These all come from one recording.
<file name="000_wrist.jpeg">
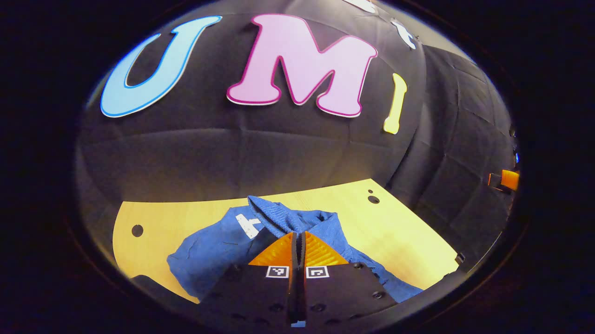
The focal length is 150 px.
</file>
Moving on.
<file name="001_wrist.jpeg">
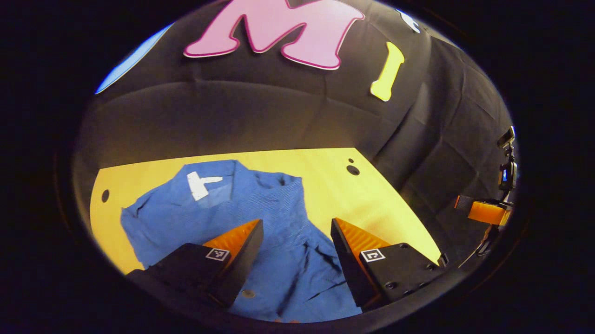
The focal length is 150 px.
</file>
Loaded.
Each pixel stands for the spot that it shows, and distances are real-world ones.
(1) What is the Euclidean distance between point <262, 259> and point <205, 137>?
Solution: Approx. 352mm
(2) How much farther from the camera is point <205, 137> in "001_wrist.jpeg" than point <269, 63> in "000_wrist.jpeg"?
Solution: 109mm
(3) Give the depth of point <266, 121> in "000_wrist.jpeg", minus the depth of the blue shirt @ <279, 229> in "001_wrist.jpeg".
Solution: 61mm
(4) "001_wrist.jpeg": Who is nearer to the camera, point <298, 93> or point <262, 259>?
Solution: Point <262, 259>
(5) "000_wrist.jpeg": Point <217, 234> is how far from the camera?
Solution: Approx. 289mm
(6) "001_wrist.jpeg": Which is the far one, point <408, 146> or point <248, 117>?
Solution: Point <408, 146>
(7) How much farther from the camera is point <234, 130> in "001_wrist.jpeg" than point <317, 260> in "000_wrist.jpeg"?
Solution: 267mm
